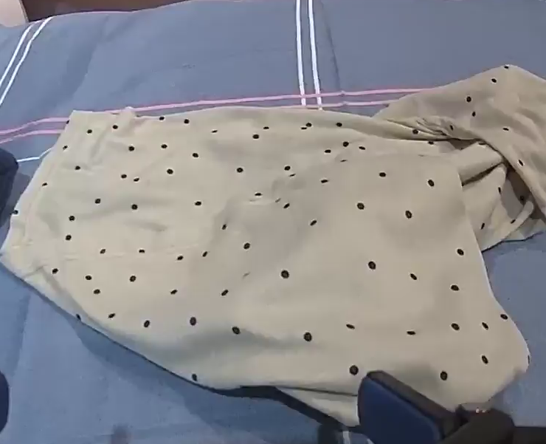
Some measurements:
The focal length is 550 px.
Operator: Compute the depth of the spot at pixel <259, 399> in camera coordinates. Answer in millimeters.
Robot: 308 millimeters.
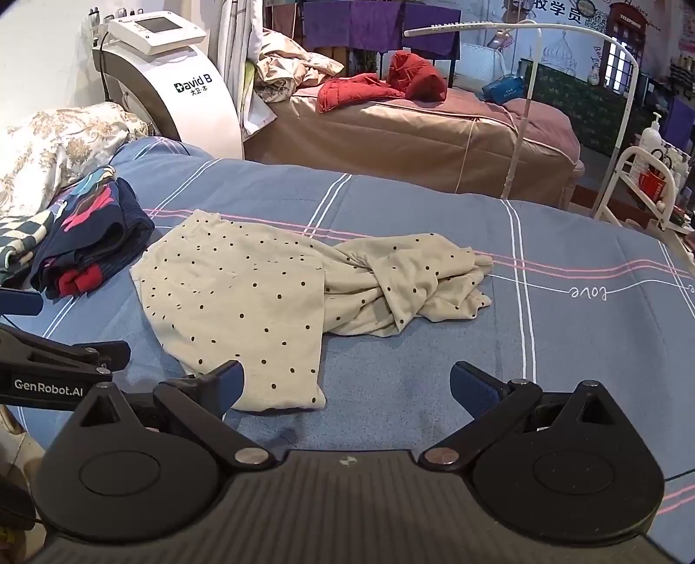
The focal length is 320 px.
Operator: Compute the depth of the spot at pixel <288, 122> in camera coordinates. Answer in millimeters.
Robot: 1153 millimeters.
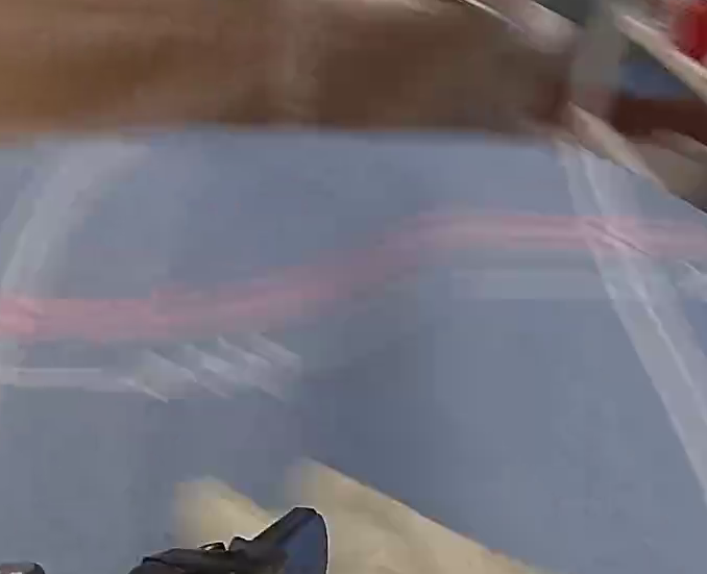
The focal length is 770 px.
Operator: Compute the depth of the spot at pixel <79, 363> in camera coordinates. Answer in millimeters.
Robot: 325 millimeters.
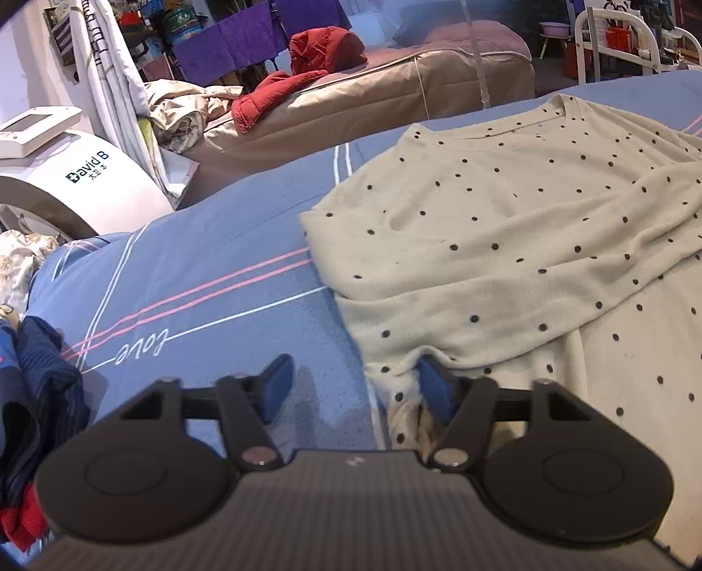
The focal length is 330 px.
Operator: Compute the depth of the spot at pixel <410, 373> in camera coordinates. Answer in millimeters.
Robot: 143 millimeters.
